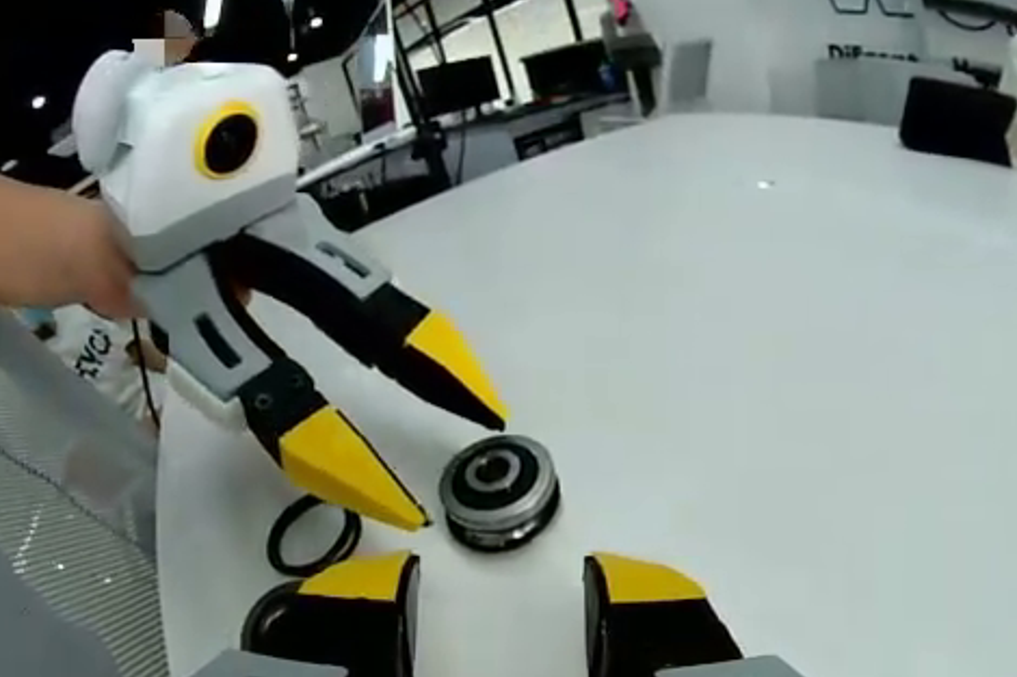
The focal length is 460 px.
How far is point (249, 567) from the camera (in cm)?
15.7
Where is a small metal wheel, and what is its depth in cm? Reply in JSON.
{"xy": [500, 489], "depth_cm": 14.7}
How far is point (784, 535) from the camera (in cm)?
11.9
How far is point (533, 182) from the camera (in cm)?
63.0
